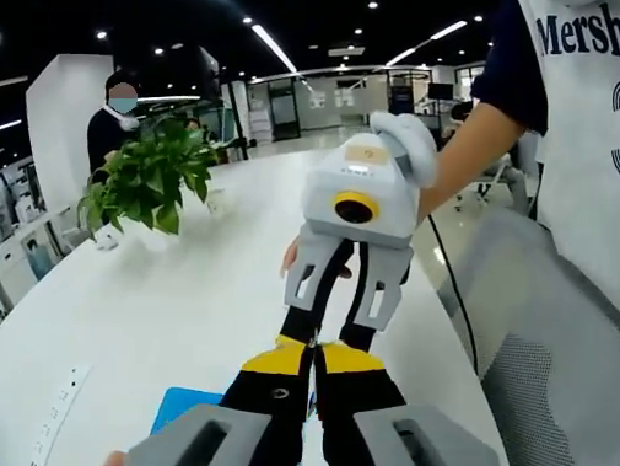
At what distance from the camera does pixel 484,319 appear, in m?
Pixel 484,319 sits about 0.288 m away.
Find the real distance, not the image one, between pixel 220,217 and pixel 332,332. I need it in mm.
Approximately 580 mm.
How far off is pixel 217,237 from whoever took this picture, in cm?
About 66.2 cm from the camera.
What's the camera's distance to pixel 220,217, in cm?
It's roughly 79.1 cm from the lens.
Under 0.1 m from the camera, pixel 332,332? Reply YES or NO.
NO
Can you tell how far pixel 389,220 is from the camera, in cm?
Its depth is about 14.8 cm.
